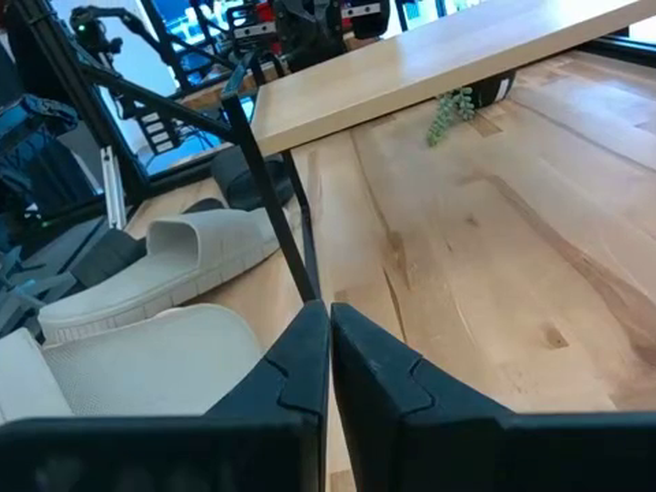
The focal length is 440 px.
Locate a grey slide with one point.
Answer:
[168,267]

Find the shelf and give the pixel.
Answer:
[435,62]

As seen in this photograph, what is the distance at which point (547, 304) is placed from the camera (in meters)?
0.292

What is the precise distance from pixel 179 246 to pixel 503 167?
12.90 inches

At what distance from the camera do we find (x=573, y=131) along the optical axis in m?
0.472

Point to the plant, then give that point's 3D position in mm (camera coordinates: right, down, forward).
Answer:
(455, 110), at (172, -185, 617)

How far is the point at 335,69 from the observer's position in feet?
1.406

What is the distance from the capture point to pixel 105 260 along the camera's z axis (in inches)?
17.85

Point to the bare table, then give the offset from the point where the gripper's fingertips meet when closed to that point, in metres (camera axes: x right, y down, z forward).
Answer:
[517,246], offset (0.140, -0.018, 0.239)

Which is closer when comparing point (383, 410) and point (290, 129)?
point (383, 410)

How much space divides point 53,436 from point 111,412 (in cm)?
24.6

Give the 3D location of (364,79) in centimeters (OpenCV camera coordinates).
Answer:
(2.7, -12.9, 34.8)

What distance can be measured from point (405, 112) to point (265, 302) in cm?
43.5

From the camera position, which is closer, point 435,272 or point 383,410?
point 383,410

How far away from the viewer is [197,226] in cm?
38.6

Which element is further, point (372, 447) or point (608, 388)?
point (608, 388)

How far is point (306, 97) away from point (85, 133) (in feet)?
1.680

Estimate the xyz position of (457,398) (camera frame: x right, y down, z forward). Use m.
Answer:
(0.018, 0.022, 0.065)

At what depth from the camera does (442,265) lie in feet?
1.173

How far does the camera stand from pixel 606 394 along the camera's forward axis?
232 millimetres

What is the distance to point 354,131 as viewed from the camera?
27.54 inches
